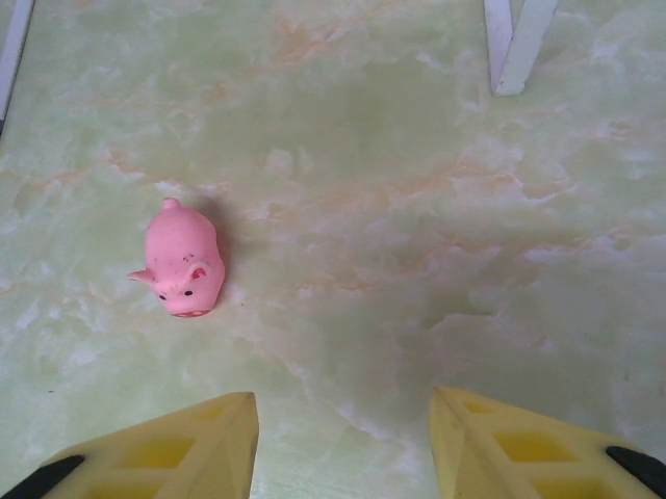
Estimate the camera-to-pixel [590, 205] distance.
About 16.8 cm
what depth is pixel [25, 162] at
About 22.4 cm
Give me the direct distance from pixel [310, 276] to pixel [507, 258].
About 8.3 cm
